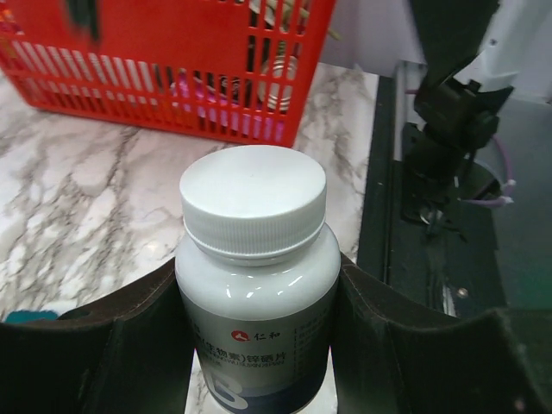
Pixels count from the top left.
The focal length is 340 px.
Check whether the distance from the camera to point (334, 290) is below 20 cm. yes
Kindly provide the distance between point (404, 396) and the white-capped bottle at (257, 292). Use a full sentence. A string stretched from point (404, 396) to the white-capped bottle at (257, 292) would measure 3.9 cm.
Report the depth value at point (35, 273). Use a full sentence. Measured from the camera, point (35, 273) is 32.2 cm away.
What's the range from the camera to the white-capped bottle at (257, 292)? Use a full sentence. The camera's distance to the white-capped bottle at (257, 292) comes out to 8.4 cm.
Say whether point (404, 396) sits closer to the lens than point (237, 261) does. yes
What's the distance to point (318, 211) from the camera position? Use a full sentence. From the viewpoint of this photo, point (318, 211) is 8.5 cm away.
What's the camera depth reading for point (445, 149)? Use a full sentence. Relative to the camera, point (445, 149) sits at a depth of 40.8 cm.
